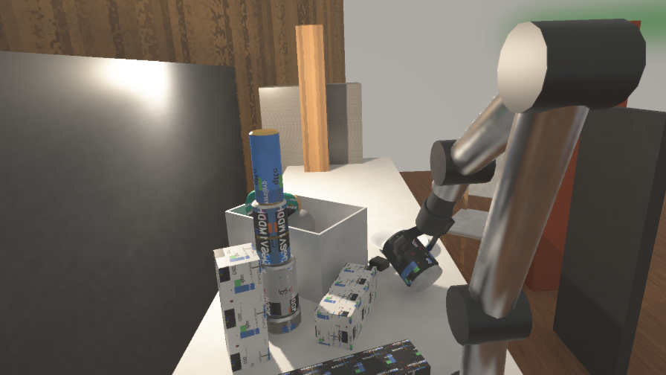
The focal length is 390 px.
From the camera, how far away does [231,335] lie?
25.89 inches

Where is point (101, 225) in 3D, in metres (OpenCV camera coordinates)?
(-0.570, 0.092, 0.952)

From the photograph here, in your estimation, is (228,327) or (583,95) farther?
(228,327)

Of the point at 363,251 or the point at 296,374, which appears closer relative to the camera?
the point at 296,374

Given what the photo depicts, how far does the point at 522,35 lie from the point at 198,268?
4.926ft

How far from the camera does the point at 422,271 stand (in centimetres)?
83.0

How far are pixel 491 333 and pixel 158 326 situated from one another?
1.079 metres

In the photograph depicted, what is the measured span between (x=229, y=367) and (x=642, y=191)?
154.1cm

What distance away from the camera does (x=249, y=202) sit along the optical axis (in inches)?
38.85

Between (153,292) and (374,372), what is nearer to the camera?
(374,372)

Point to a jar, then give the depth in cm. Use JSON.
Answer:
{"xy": [413, 263], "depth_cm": 83.9}

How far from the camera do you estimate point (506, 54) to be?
36.4 centimetres

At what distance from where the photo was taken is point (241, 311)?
2.144 ft

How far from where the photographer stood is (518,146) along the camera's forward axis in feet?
1.244

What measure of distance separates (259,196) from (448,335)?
45.0 cm

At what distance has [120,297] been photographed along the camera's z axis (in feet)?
3.346

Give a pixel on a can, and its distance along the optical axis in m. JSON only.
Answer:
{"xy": [271, 233], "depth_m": 0.721}

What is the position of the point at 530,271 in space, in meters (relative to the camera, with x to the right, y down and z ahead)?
(1.246, 0.528, 2.442)

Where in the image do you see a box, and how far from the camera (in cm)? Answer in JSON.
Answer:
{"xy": [346, 306], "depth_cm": 73.0}

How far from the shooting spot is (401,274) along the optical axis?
86.0 cm
